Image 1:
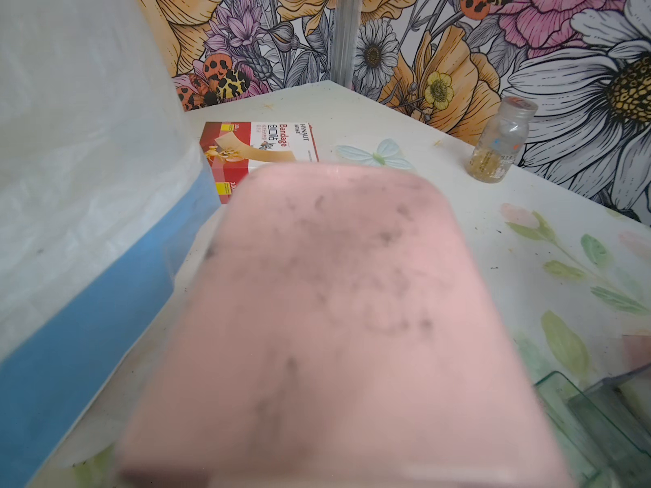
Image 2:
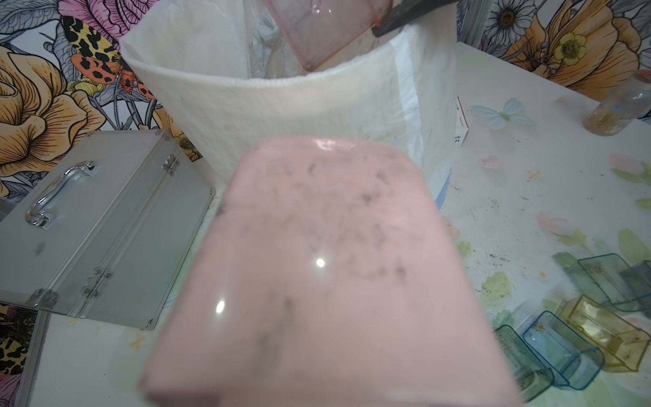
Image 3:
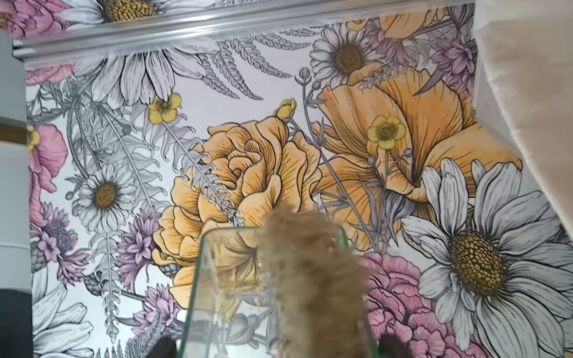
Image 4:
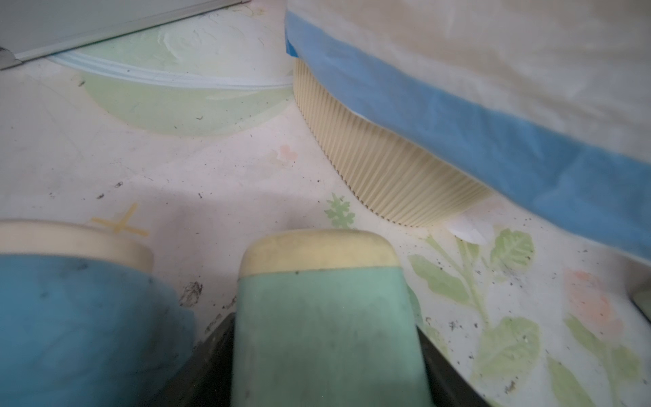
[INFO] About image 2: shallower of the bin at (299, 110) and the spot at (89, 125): bin at (299, 110)
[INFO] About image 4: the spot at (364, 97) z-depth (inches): 4.2
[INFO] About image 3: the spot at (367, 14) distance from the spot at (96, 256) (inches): 25.6
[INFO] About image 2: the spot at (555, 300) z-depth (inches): 11.8
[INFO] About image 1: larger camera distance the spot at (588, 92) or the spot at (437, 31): spot at (437, 31)
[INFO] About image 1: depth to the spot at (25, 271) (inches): 2.8
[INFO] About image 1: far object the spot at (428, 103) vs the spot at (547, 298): spot at (428, 103)
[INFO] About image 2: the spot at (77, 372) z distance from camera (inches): 13.3
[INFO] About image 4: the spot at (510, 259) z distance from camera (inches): 7.2
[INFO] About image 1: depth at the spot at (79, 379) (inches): 3.2
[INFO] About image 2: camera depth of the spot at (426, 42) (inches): 5.4
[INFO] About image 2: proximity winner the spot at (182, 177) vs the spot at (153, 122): spot at (182, 177)
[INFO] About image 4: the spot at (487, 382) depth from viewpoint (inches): 5.4
